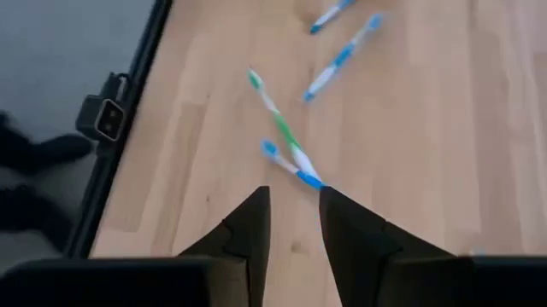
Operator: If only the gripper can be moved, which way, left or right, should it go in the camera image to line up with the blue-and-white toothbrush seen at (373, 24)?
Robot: right
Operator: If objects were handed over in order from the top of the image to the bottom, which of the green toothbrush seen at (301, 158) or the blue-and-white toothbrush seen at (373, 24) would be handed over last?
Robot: the green toothbrush
